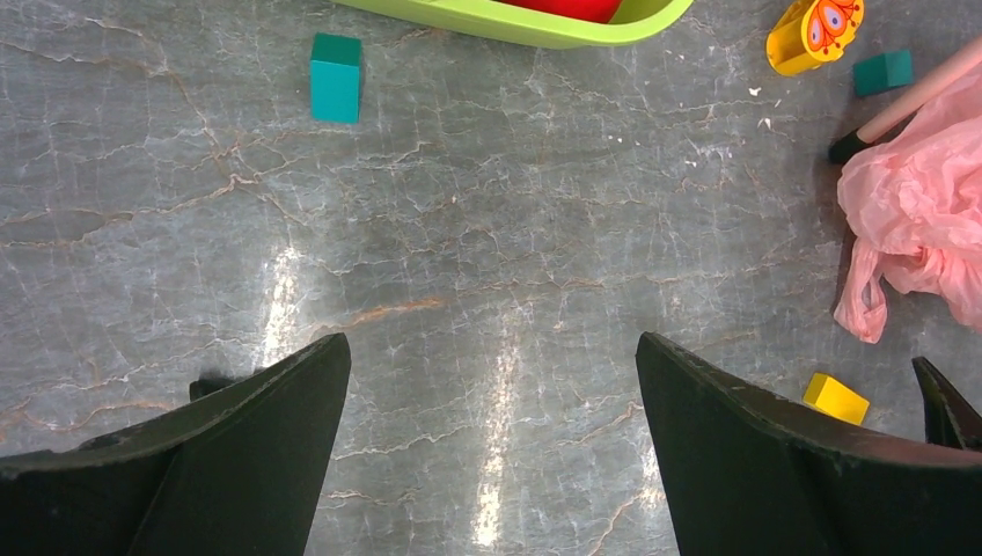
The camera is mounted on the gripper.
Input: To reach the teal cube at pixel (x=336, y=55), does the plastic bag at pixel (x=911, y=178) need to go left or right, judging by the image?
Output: Left.
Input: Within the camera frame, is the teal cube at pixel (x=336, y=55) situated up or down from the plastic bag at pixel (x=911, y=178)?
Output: Up.
